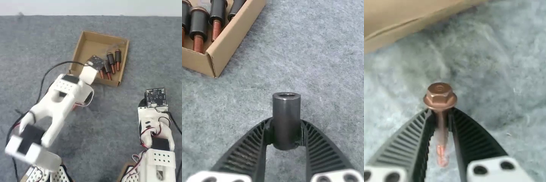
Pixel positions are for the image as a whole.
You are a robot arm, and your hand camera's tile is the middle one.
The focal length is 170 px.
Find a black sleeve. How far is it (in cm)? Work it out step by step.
Pixel: (286, 114)
Edge pixels: (273, 121), (300, 120)
Size in the image = √((300 - 273)² + (121 - 120)²) = 27 px
Real size ≈ 1.9 cm
Depth = focal length × real size / size in the image = 170 × 1.9 / 27 = 12.0 cm
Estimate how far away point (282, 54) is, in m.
0.219
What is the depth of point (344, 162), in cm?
8.2
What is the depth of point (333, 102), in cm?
20.0
